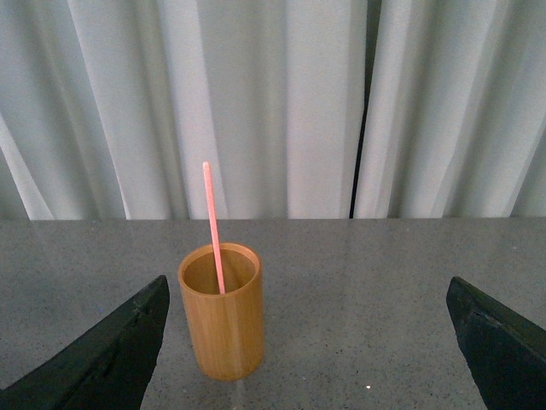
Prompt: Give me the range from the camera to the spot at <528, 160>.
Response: I'd estimate 0.596 m.

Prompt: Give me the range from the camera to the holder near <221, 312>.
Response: I'd estimate 0.309 m.

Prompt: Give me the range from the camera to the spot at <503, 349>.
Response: I'd estimate 0.077 m.

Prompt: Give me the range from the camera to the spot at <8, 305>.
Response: I'd estimate 0.467 m.

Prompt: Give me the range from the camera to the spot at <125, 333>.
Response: I'd estimate 0.076 m.

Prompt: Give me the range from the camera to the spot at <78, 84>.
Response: I'd estimate 0.573 m.

